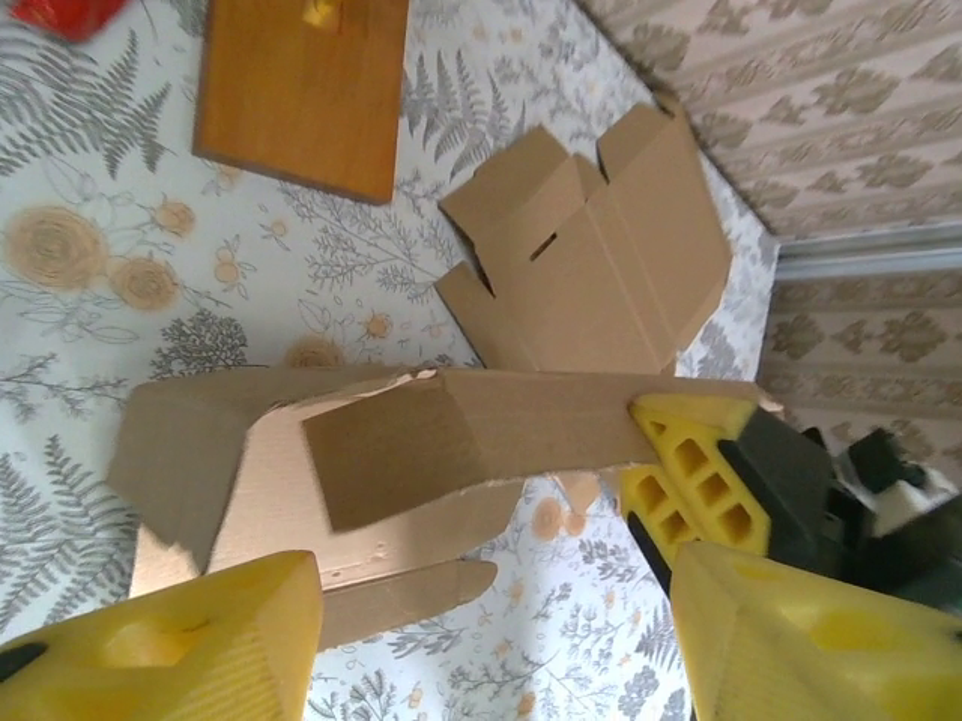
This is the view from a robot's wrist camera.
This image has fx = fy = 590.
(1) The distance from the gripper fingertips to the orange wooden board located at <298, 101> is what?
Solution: ~33.1 cm
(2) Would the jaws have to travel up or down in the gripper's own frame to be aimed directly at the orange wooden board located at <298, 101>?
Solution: up
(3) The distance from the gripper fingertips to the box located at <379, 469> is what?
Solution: ~5.7 cm
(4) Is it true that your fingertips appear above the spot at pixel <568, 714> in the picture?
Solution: yes
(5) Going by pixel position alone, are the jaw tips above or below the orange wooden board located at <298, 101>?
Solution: below
